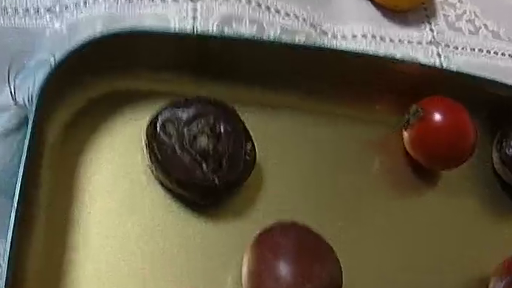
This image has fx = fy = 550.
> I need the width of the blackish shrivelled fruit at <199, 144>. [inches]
Roughly 1.6 inches.
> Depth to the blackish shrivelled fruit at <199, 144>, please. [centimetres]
It's 21.1 centimetres away.
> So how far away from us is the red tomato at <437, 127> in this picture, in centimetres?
About 22.4 centimetres from the camera.
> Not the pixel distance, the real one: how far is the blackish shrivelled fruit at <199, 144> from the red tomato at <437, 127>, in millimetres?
They're about 108 millimetres apart.
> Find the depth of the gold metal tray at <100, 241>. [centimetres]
It's about 21.9 centimetres away.
